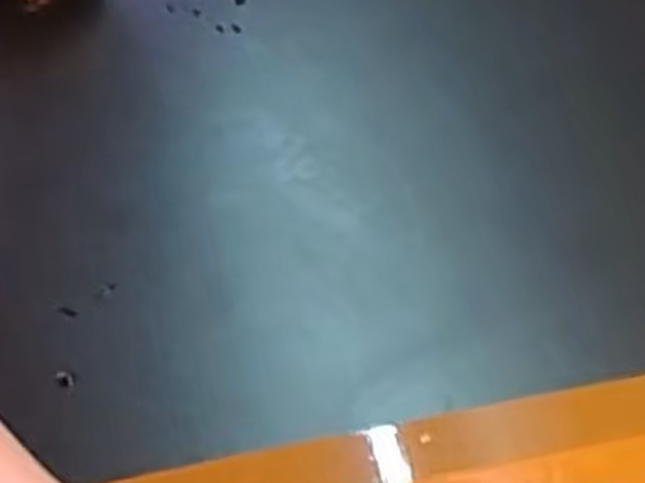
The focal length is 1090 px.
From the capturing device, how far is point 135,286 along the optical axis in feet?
1.38

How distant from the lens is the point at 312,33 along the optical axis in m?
0.51

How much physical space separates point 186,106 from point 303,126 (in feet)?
0.18

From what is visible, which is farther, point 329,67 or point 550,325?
point 329,67

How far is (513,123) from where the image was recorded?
0.48 m

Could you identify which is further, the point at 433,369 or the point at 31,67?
the point at 31,67

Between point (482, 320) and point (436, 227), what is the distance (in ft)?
0.15

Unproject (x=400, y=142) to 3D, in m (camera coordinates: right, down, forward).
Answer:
(0.033, -0.043, 0.470)

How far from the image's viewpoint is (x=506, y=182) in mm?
457

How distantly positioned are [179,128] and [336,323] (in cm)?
12.5

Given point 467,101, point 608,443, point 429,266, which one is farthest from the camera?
point 467,101

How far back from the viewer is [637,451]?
379 millimetres

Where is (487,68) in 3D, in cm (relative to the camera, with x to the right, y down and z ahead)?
(7.5, -7.9, 50.2)

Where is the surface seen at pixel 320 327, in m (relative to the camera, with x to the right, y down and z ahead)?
(-0.001, 0.031, 0.407)

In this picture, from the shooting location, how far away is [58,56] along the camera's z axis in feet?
1.70

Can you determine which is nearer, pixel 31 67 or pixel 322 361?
pixel 322 361

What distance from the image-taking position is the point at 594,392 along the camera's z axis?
39.4 cm

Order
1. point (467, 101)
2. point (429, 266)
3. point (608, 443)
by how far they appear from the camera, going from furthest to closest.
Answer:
point (467, 101) > point (429, 266) > point (608, 443)

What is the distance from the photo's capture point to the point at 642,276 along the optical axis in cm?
42.8

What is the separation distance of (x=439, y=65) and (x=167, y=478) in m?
0.23

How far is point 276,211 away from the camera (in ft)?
1.45

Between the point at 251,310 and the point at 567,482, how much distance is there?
0.12 m

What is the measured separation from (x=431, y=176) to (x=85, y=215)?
145mm
